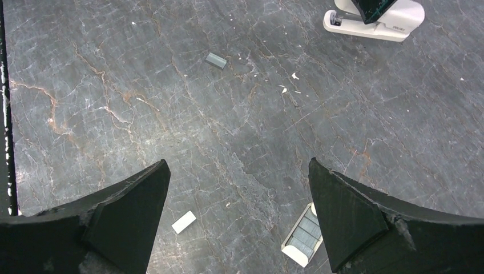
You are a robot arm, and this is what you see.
the stapler located at (388, 25) distance from fingertips ... 273 millimetres.
fingertips to the block located at (187, 219) along approach axis ... 21 millimetres.
the block located at (187, 219) horizontal side vs hand ... Left.
